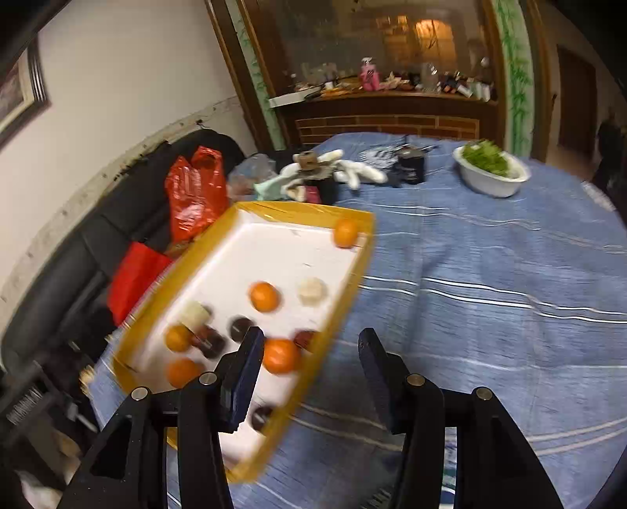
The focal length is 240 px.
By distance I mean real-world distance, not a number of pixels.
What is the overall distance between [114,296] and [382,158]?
3.242ft

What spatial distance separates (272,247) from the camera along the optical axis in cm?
33.5

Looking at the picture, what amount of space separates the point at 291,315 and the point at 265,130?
1612 mm

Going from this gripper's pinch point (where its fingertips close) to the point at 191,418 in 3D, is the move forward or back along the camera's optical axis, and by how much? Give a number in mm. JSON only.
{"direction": "back", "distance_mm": 75}

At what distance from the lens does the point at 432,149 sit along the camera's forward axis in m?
0.454

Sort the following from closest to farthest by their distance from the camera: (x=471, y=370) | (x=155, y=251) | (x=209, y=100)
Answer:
(x=471, y=370) → (x=155, y=251) → (x=209, y=100)

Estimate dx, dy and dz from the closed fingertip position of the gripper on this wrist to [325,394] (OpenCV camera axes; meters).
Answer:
(0.012, 0.070, 0.057)

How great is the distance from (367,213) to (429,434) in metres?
0.257

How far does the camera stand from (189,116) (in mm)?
1168

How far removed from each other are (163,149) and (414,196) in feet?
4.224

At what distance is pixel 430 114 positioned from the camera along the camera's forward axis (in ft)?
2.684

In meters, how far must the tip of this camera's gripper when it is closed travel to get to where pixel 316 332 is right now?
0.087

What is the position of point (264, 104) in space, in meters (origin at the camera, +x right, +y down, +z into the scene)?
(-0.300, -1.105, 1.307)

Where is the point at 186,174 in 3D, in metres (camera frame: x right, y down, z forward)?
(-0.459, -0.359, 0.764)

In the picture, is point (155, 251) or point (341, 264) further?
point (155, 251)

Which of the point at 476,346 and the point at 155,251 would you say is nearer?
the point at 476,346

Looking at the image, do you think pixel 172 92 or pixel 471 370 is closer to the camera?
pixel 471 370

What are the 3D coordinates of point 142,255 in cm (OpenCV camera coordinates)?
(-55.7, -4.8, 66.2)

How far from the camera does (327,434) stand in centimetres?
15.7

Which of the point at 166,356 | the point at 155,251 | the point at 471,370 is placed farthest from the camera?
the point at 155,251

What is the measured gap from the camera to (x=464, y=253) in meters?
0.229

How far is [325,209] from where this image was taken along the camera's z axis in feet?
1.013

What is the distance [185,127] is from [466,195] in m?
1.546

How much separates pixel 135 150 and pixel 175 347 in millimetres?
1320

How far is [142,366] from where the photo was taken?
0.778ft

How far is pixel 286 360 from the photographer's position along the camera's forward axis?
0.190 meters

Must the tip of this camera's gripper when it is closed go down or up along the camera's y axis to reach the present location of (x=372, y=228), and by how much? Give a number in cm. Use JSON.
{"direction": "up", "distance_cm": 8.4}
